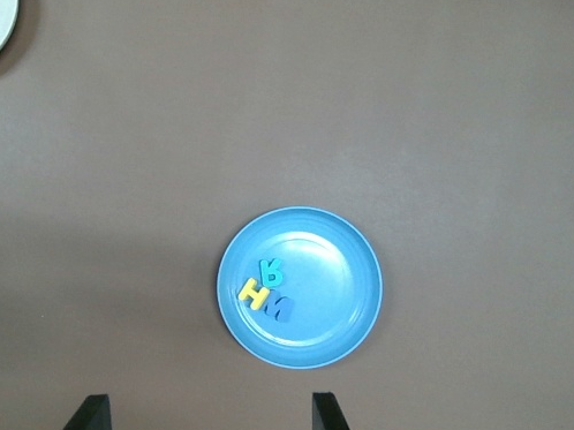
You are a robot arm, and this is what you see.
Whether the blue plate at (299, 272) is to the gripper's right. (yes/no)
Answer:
Yes.
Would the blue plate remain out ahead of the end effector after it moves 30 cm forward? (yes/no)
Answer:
Yes.
